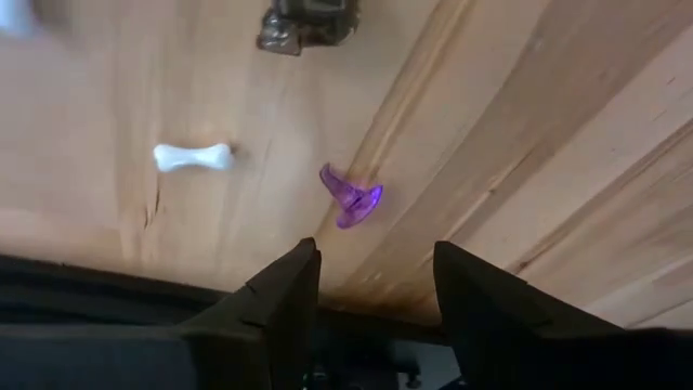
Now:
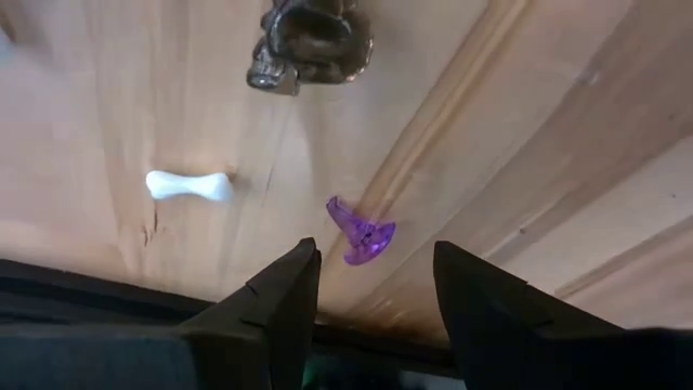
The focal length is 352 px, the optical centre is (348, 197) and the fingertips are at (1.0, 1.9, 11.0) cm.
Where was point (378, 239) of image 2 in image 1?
[367, 202]
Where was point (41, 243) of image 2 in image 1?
[41, 233]
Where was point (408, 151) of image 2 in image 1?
[391, 115]
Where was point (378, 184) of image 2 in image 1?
[366, 149]
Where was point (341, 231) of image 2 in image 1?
[334, 198]
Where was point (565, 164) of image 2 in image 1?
[522, 125]
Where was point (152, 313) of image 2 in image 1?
[148, 302]
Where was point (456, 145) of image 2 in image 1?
[432, 108]
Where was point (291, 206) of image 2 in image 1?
[287, 175]
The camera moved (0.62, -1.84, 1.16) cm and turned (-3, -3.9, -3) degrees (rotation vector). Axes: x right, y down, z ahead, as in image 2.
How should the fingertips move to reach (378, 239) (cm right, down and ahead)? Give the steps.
In image 1: (367, 202)
Lens distortion: small
Corrected for the turn = (367, 202) rotated by (3, 3.9, 3) degrees = (391, 185)
Disparity in y = 185 - 239 = -54 px
Pixels from centre = 185 - 197 = -12 px
Depth = (focal length * move down - pixels from centre * move ahead) / disparity = (352 * (-1.84) - (-12) * 1.16) / (-54) = (-647.68 - (-13.92)) / (-54) = -633.76 / (-54) = 11.7 cm
Right of the camera = (x - centre x) * depth / focal length = (378 - 348) * 11.7 / 352 = 1.0 cm
Down from the camera = (y - centre y) * depth / focal length = (239 - 197) * 11.7 / 352 = 1.4 cm
From the fingertips = (right, down, depth) - fingertips = (1.0, 1.4, 11.7) - (1.0, 1.9, 11.0) = (0.0, -0.5, 0.7) cm
Is that point where the fingertips would close? maybe
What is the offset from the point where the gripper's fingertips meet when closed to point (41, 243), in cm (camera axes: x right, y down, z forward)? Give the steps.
In image 1: (41, 233)
Lens distortion: small
Corrected for the turn = (41, 233) rotated by (3, 3.9, 3) degrees = (81, 198)
Disparity in y = 198 - 243 = -45 px
Pixels from centre = 198 - 197 = 1 px
Depth = (focal length * move down - pixels from centre * move ahead) / disparity = (352 * (-1.84) - 1 * 1.16) / (-45) = (-647.68 - 1.16) / (-45) = -648.84 / (-45) = 14.4 cm
Right of the camera ≈ -12.8 cm
Down from the camera ≈ 1.9 cm
From the fingertips = (right, down, depth) - fingertips = (-12.8, 1.9, 14.4) - (1.0, 1.9, 11.0) = (-13.8, 0.0, 3.4) cm
Is that point where the fingertips would close? no
